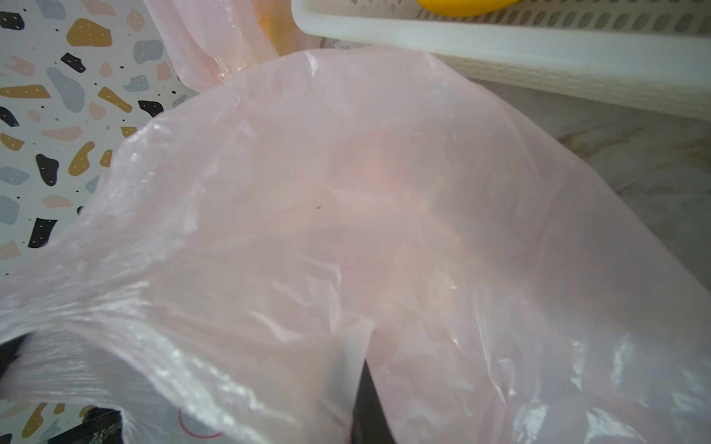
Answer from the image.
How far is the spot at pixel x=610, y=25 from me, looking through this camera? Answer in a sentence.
The distance from the camera to the spot at pixel x=610, y=25 is 6.4 inches.
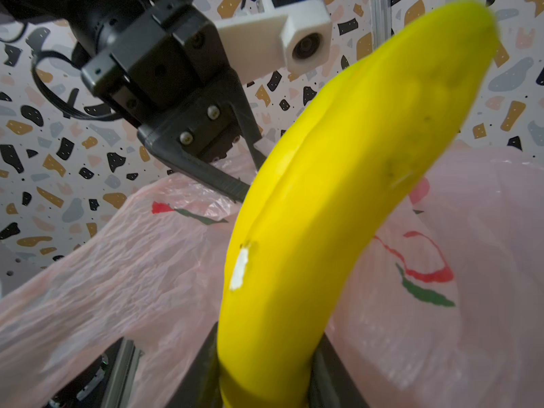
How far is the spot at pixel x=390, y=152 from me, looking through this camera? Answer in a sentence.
The distance from the camera to the spot at pixel x=390, y=152 is 2.3 inches.
